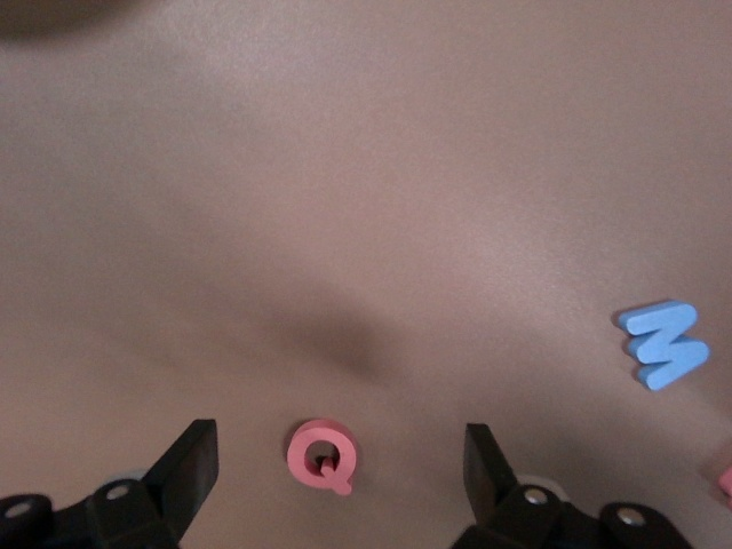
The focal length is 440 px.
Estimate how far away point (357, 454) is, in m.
0.22
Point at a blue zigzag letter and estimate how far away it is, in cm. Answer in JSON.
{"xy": [661, 345], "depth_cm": 20.1}
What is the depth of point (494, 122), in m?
0.19
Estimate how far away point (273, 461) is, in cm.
21.7
